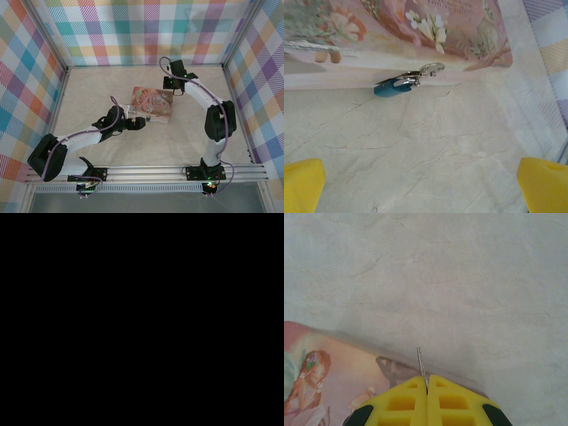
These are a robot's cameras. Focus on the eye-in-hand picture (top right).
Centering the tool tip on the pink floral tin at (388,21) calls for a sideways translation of 0.019 m left.
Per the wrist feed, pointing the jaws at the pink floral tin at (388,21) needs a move up.
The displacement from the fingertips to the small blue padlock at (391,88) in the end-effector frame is 0.024 m left, 0.006 m up and 0.081 m forward.
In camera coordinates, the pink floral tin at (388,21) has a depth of 0.112 m.
